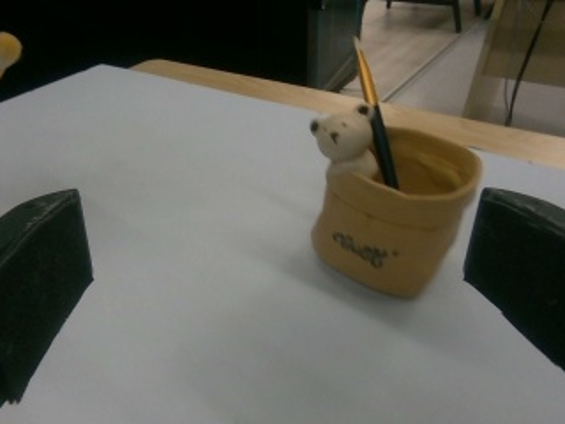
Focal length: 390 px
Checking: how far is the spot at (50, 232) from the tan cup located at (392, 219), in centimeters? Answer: 16.4 cm
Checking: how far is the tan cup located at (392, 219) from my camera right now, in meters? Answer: 0.200 m
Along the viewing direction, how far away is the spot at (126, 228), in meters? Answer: 0.289 m
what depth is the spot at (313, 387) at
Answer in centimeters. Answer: 19.4 cm
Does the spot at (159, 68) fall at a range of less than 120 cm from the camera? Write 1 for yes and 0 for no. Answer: 1
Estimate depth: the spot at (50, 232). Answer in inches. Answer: 2.7 in
